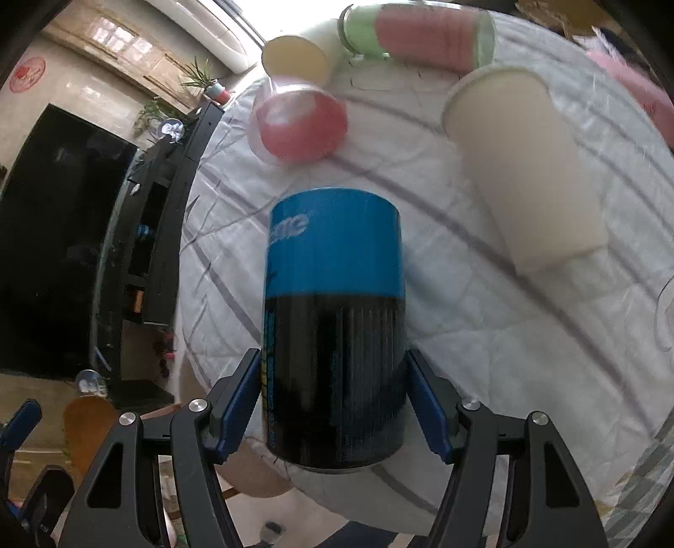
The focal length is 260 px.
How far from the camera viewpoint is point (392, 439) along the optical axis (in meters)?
0.09

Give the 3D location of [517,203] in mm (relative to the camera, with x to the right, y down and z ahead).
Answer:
(76, -35, 82)

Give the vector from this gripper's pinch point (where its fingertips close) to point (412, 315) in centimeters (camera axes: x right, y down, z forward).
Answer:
(4.1, -2.2, 0.4)

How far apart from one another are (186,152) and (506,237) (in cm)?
175.8

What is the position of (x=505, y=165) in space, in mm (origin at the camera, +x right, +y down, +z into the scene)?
(72, -52, 82)

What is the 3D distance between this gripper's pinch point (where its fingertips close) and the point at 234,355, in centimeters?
8.6

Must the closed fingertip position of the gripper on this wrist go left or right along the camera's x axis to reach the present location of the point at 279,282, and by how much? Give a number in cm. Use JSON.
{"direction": "left", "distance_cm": 2.2}

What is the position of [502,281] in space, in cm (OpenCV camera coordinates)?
(8.9, -0.4, 11.6)

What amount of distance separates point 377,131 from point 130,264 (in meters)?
1.46

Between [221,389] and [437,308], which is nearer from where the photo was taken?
[221,389]

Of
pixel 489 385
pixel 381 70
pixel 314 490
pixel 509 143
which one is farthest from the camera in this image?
pixel 381 70

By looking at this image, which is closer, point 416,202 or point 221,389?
point 221,389

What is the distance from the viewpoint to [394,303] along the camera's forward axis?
0.323ft

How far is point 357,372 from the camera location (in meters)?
0.09

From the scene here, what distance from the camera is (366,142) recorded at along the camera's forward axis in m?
0.17

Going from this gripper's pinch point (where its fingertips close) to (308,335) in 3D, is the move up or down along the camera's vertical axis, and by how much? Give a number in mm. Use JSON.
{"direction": "up", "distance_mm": 20}

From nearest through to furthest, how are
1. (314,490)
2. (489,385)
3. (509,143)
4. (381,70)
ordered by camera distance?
(509,143) → (489,385) → (314,490) → (381,70)

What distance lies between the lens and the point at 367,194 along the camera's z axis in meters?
0.10

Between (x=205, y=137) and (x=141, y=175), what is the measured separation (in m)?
0.52

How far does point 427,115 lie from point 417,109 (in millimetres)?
10

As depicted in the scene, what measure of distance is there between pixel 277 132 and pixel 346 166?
53mm

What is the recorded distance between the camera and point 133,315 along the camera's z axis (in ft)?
3.68

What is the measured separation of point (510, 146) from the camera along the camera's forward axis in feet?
0.25

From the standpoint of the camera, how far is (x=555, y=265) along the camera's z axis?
0.335ft

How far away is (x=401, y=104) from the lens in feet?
0.52

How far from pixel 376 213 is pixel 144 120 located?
209.1 centimetres

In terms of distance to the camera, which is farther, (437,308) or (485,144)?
(437,308)
